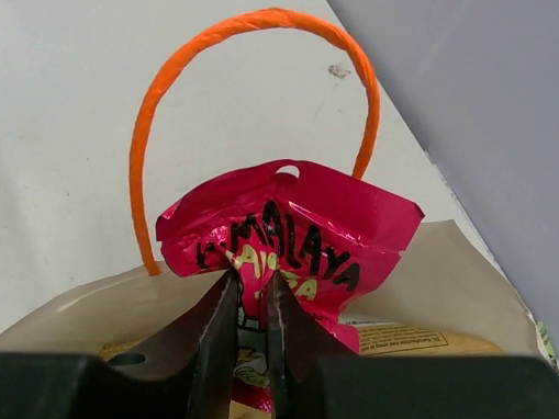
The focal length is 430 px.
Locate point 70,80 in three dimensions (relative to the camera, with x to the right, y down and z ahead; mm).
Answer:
(-252, -156, 521)

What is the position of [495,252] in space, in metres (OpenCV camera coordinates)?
(0.266, 0.054, 0.529)

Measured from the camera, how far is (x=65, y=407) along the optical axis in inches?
1.26

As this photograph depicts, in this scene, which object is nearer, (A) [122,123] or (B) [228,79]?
(A) [122,123]

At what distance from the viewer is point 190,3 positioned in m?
0.62

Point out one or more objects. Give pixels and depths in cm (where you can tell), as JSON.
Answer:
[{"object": "orange handle", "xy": [249, 25]}, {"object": "red packet", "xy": [287, 239], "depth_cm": 13.7}]

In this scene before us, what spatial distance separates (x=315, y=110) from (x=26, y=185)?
0.35 metres

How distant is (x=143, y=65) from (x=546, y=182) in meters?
0.49

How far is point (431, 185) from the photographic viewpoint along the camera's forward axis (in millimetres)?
555

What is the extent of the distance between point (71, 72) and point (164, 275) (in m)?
0.45

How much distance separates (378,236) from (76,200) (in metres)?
0.40

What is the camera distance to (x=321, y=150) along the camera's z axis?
1.793 feet

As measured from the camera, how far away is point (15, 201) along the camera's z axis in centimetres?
43.9

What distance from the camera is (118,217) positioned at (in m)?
0.45

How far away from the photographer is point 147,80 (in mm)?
543

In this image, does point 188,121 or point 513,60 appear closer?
point 513,60

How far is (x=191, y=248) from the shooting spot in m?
0.13
